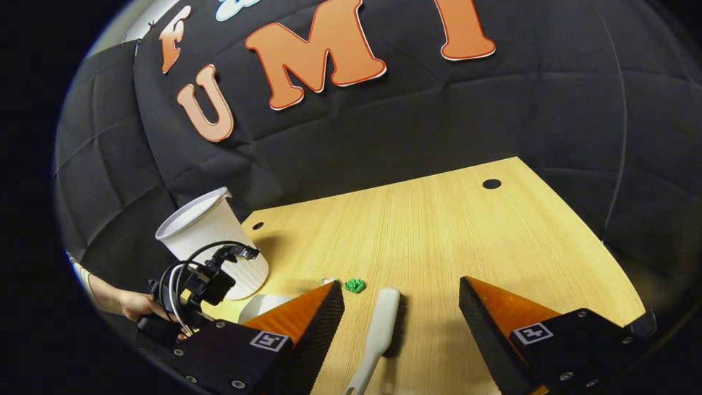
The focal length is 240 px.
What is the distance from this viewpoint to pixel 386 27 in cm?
50.2

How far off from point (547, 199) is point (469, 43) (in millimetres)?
533

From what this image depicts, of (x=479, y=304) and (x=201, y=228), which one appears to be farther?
(x=201, y=228)

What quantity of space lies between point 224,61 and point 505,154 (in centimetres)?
104.2

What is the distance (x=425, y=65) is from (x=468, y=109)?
20.0cm

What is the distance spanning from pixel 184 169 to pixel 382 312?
1.142 meters

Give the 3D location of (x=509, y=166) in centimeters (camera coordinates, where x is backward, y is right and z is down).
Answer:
(-63.5, 50.0, -11.7)

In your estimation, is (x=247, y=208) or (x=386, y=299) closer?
(x=386, y=299)

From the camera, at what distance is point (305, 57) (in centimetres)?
58.6

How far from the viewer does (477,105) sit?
23.32 inches

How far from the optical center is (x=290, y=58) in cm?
59.3

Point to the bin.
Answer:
(208,227)

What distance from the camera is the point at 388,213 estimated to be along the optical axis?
0.649m

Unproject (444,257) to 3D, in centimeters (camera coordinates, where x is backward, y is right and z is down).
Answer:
(-41.6, 17.6, 13.2)

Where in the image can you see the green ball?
(354, 285)

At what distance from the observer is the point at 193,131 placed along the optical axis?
0.823m

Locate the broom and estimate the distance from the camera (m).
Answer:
(375, 340), 0.269 m

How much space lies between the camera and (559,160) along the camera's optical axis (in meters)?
0.611

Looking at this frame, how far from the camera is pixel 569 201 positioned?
68.5 centimetres

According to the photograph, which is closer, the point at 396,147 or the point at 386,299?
the point at 386,299
